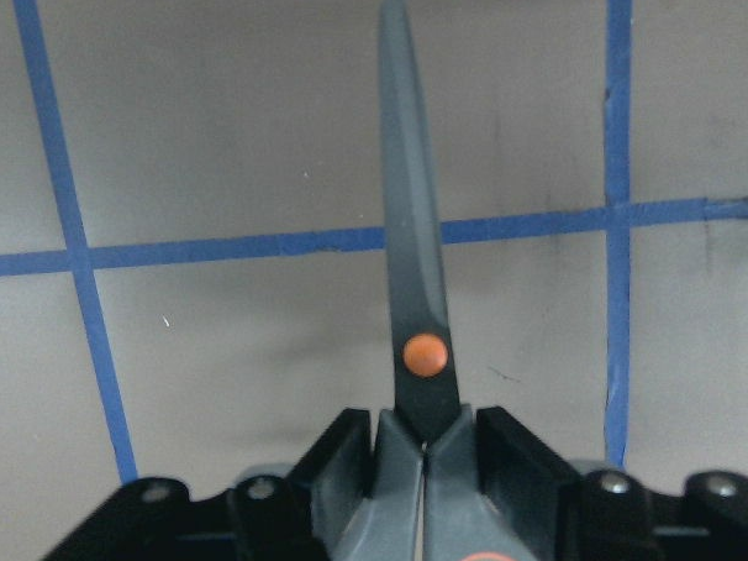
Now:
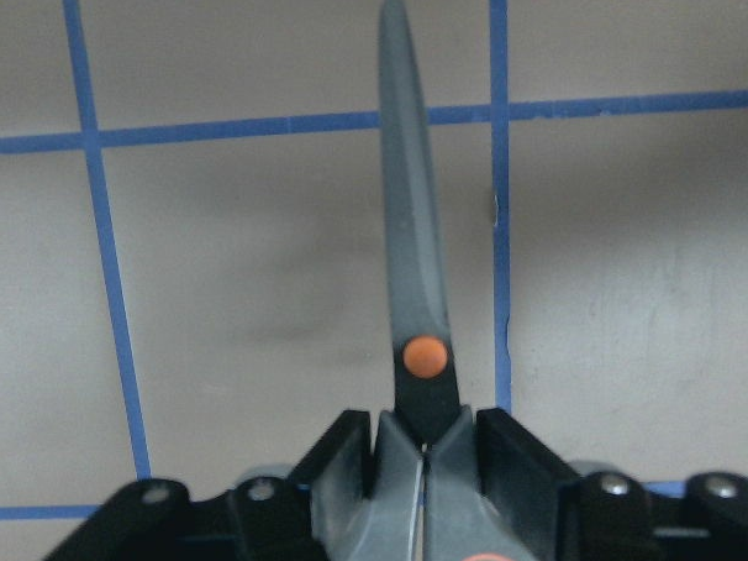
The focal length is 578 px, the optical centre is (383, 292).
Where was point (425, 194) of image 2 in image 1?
moved
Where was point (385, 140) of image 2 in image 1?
moved
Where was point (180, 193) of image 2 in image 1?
out of view
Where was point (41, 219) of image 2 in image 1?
out of view
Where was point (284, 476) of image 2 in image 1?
on the gripper
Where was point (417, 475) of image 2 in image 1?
moved
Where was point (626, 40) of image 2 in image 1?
out of view
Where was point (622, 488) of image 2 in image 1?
on the gripper
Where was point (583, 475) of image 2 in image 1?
on the gripper
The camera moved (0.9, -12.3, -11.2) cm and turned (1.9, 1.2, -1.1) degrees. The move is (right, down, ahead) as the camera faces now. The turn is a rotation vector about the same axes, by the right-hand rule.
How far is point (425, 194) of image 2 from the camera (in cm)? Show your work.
Same point in image 1: it moved, so can't triangulate
Depth by eye ~ 14.1 cm
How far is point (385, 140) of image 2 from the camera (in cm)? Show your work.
Same point in image 1: it moved, so can't triangulate
Depth by eye ~ 14.4 cm
